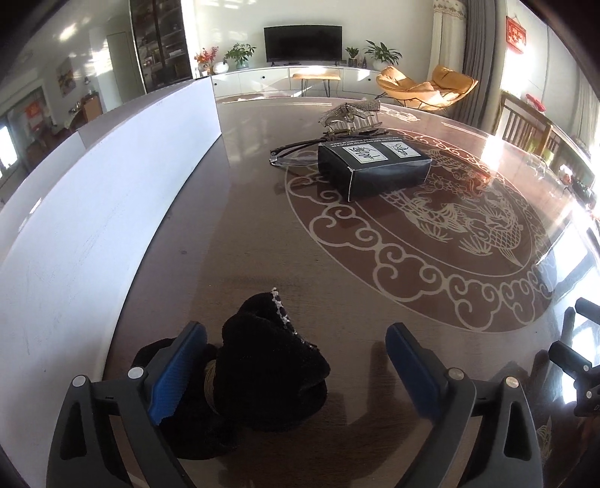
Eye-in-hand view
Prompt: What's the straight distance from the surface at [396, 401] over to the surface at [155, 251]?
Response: My estimate is 20.5 centimetres.

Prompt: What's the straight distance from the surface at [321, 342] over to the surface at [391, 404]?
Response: My estimate is 5.4 centimetres.

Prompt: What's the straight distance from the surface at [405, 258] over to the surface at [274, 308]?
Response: My estimate is 10.8 centimetres.

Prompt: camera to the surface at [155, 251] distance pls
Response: The camera is 17.1 centimetres from the surface at [155, 251].

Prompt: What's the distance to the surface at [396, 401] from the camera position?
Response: About 10.0 centimetres.

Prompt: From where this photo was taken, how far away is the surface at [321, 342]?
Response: It's about 12.4 centimetres away.

